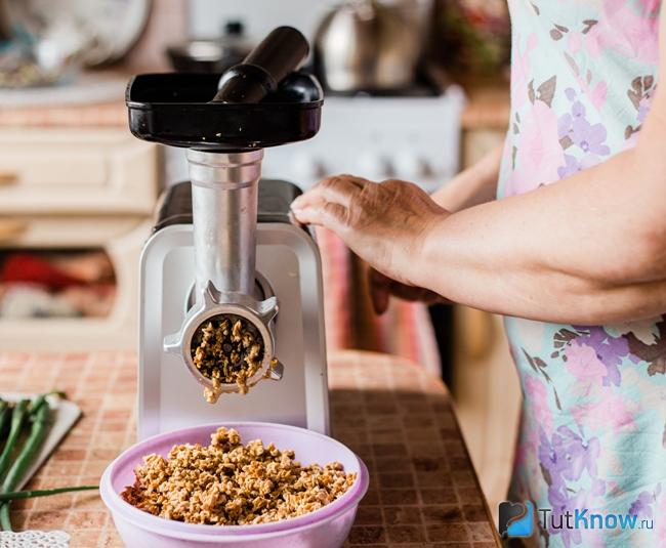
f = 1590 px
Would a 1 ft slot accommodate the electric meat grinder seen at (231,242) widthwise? yes
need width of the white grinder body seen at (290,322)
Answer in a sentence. The span of the white grinder body seen at (290,322) from edge to edge is 0.6 ft.
